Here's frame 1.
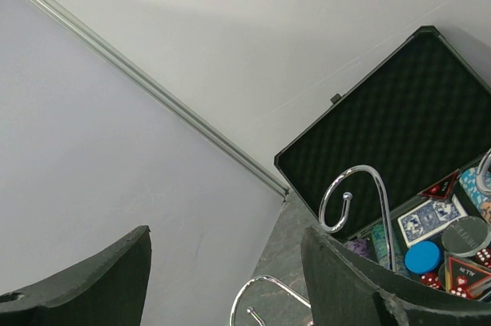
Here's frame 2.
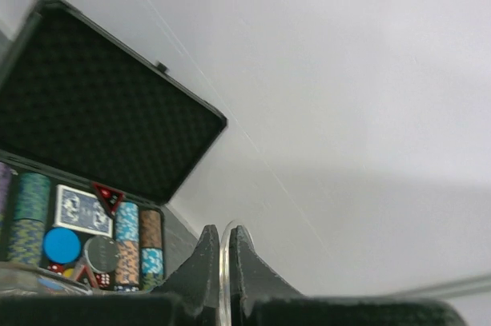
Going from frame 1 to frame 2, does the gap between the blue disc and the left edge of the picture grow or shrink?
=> Shrink
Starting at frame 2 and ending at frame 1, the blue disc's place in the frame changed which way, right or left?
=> Right
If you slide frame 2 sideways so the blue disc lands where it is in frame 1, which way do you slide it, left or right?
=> Right
